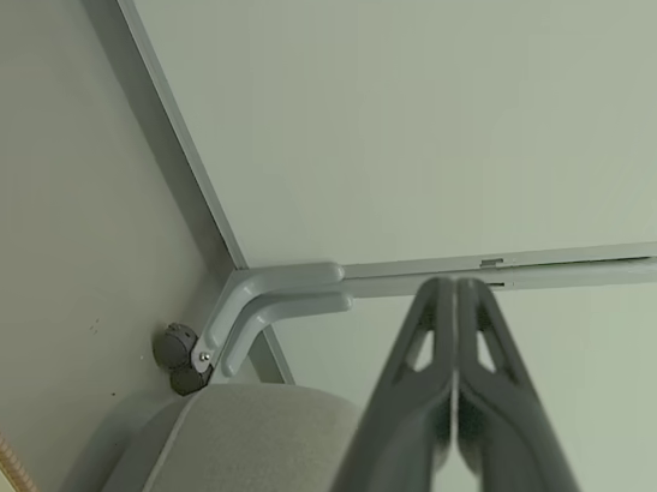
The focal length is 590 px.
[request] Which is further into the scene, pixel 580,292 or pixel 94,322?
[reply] Pixel 580,292 sits farther back.
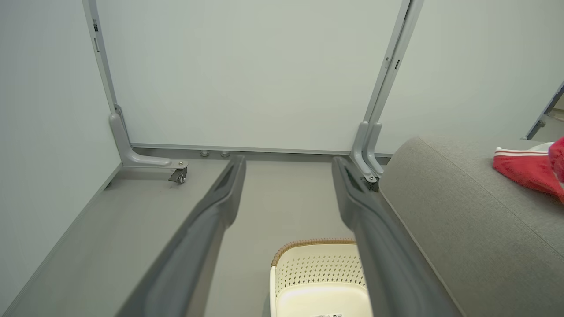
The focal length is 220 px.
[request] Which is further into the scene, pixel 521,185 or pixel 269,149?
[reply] Pixel 269,149 sits farther back.
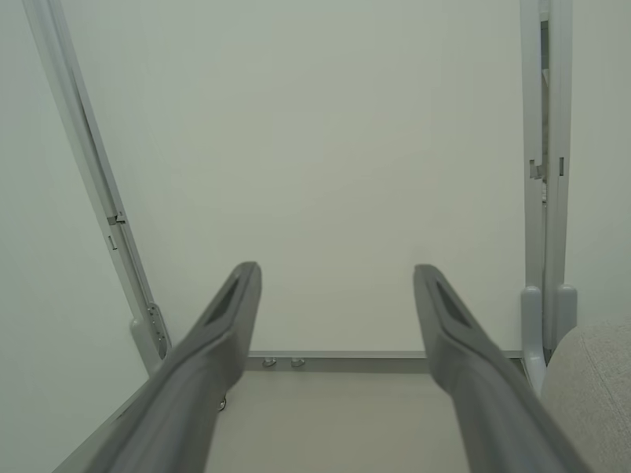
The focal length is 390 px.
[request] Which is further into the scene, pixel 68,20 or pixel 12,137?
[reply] Pixel 68,20 sits farther back.
